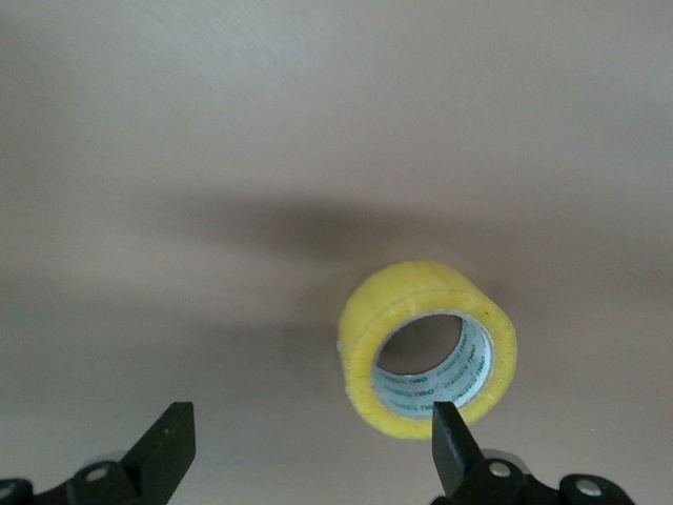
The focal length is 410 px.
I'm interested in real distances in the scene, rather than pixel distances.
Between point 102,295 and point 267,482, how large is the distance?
0.191 meters

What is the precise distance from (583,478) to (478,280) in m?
0.197

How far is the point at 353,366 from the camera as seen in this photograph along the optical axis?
24.2 centimetres

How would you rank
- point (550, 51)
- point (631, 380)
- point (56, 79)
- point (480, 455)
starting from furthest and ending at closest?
point (631, 380) → point (550, 51) → point (56, 79) → point (480, 455)

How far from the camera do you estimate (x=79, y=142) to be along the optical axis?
0.229 metres

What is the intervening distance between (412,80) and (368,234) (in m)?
0.096

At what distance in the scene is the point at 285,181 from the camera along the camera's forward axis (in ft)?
0.819

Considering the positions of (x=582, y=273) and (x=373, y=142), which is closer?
(x=373, y=142)

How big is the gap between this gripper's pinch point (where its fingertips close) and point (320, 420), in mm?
156

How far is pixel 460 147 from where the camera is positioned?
256 millimetres

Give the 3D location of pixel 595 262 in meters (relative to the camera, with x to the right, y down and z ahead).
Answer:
(0.187, 0.004, 0.295)

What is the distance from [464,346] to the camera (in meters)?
0.286

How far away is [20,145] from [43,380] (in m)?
0.153

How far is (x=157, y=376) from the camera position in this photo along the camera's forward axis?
0.280m

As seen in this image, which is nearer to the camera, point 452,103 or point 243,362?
point 452,103

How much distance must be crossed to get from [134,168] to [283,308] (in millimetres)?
125

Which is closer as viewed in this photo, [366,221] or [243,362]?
[366,221]

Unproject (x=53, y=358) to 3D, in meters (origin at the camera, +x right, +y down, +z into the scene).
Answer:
(-0.190, 0.067, 0.268)

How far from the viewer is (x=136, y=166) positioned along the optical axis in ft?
0.777

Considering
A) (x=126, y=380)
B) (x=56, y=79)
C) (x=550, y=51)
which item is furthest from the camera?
(x=126, y=380)

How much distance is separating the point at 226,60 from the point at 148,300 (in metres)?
0.155

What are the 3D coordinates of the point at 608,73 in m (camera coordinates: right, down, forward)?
(0.167, -0.115, 0.252)

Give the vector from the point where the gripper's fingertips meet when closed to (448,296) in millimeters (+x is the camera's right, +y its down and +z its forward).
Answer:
(72, -40, 67)

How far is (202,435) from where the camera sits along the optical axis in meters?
0.300

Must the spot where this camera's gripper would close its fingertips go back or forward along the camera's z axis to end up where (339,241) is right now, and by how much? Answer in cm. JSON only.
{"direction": "forward", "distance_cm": 10.2}

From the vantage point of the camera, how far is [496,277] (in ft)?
0.948

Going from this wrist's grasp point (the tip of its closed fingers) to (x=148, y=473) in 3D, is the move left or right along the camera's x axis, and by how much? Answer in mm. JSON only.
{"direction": "left", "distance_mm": 45}
